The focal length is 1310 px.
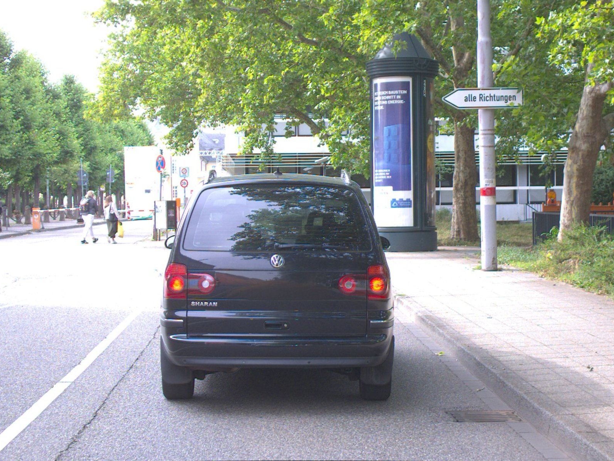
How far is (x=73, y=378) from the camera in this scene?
11257mm

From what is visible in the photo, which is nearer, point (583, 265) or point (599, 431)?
point (599, 431)

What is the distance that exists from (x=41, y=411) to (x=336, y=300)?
2.31 m

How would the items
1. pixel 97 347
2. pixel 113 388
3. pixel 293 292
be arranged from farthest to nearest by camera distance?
pixel 97 347, pixel 113 388, pixel 293 292

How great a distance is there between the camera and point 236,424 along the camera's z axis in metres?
9.23

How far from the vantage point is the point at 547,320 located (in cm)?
1480

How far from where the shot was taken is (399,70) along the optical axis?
2994 cm

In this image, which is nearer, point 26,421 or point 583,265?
point 26,421

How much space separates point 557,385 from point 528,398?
50cm

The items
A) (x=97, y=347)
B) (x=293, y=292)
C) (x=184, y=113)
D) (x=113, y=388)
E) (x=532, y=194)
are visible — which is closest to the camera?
(x=293, y=292)

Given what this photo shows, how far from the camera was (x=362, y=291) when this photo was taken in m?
8.93

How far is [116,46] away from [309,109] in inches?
372

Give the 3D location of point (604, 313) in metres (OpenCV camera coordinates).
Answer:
(3.47, 0.96, 15.32)

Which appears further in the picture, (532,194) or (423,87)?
(532,194)

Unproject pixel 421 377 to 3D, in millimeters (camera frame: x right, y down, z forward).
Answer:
(1012, 1281, 11611)

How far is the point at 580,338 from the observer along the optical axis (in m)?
13.0

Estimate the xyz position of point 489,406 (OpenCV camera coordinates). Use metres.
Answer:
(1.39, 1.32, 9.98)

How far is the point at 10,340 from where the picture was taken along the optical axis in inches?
550

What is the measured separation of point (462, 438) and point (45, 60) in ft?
232

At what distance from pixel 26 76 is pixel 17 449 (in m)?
62.7

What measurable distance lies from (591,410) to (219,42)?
24.9 meters

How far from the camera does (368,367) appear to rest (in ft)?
29.2

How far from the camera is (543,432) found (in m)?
8.95
